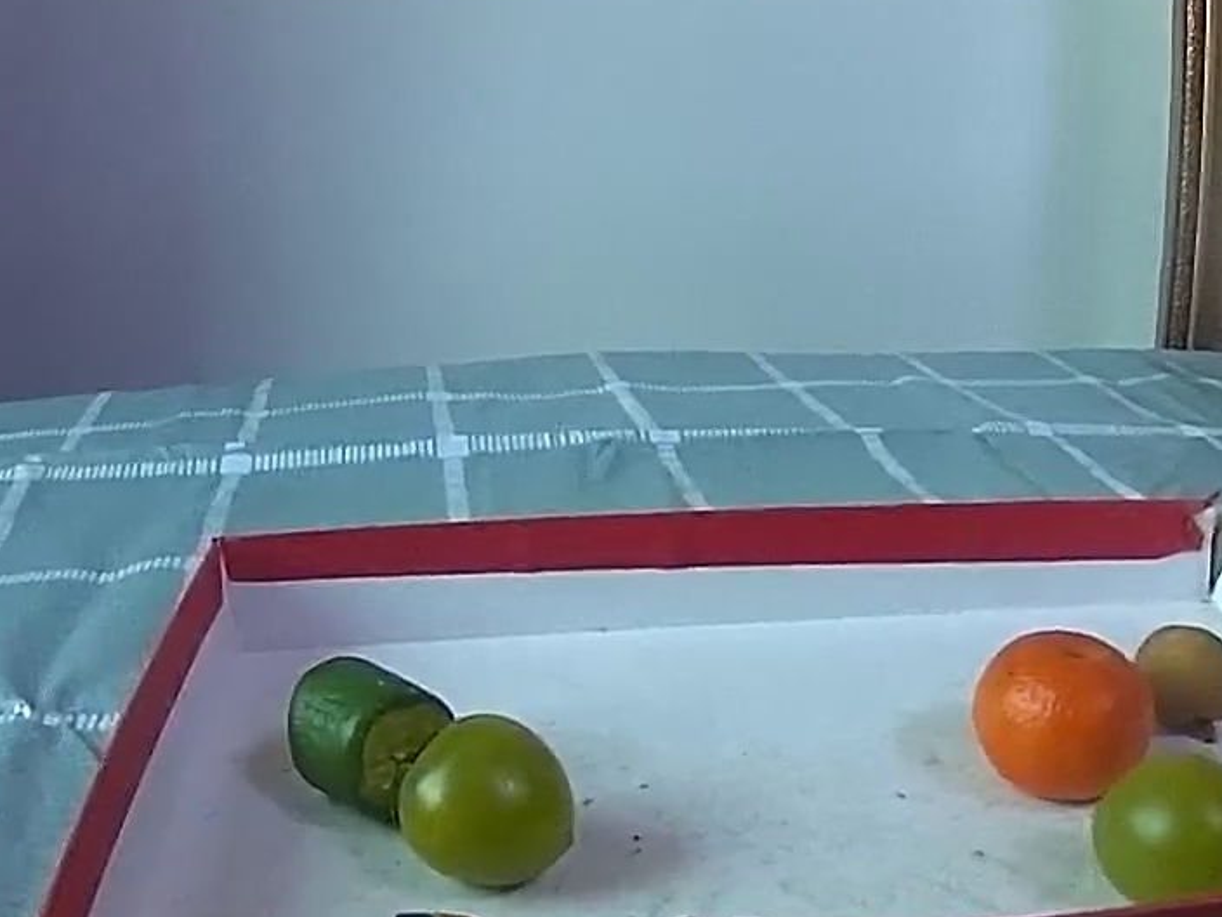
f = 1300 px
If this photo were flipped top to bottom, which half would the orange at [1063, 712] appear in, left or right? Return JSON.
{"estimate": "right"}
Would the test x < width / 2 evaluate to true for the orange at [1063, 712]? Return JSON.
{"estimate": "no"}
